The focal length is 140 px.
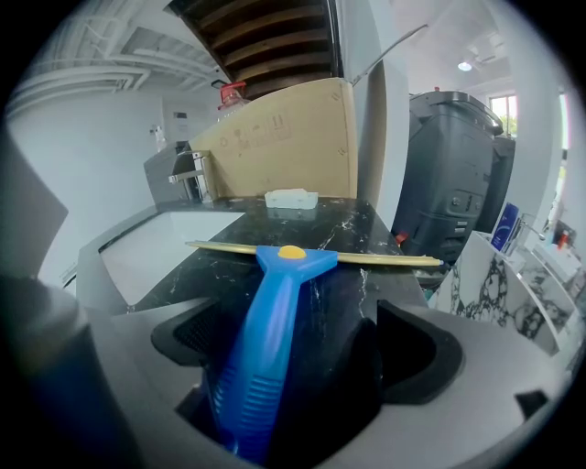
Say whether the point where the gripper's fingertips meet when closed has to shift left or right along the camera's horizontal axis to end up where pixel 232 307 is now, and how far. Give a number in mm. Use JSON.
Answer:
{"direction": "left", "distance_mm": 47}

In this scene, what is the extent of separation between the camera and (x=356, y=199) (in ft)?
1.186

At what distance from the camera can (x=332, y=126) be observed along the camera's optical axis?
0.260 meters

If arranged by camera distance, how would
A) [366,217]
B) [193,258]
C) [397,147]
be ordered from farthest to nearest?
[397,147]
[366,217]
[193,258]

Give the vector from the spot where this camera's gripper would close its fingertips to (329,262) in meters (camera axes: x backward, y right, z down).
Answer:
(-0.011, 0.038, -0.028)

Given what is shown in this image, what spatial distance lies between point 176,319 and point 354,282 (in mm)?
137

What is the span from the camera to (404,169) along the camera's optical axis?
1.433 feet

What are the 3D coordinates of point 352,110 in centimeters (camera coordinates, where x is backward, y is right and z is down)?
(-23.7, 13.4, -28.0)

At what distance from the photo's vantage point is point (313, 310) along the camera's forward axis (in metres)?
0.103

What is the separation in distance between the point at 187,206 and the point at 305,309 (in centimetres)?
54.8

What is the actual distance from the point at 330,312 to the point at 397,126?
64.4 centimetres

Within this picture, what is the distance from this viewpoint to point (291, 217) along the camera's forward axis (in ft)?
0.889

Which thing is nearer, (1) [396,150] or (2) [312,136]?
(2) [312,136]

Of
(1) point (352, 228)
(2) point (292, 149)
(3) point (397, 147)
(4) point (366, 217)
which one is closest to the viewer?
(1) point (352, 228)

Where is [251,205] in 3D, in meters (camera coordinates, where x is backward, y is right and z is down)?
(-0.362, -0.115, -0.077)

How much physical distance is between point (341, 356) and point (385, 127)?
25.89 inches

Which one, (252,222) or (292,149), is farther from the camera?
(292,149)

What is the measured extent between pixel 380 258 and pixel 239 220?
0.261 m

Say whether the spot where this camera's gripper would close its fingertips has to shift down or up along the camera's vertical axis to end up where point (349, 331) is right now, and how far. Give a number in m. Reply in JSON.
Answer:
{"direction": "down", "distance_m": 0.018}

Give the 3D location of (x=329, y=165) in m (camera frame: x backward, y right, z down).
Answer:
(-0.323, 0.089, -0.173)

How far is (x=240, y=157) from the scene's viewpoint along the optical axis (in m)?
0.367

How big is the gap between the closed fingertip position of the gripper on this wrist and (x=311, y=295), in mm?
25

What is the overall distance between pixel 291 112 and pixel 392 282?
374mm

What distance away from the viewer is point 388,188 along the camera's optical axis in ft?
1.630

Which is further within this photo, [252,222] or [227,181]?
[227,181]

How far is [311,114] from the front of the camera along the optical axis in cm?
25.2

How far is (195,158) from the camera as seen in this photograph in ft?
1.139
